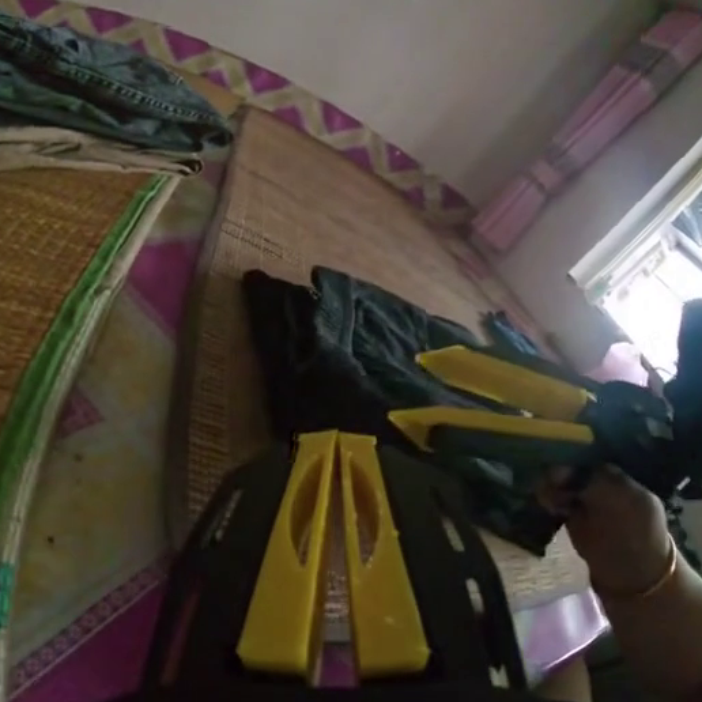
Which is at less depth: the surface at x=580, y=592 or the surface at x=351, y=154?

the surface at x=580, y=592

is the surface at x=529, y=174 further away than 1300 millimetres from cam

yes

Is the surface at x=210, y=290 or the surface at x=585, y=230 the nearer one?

the surface at x=210, y=290

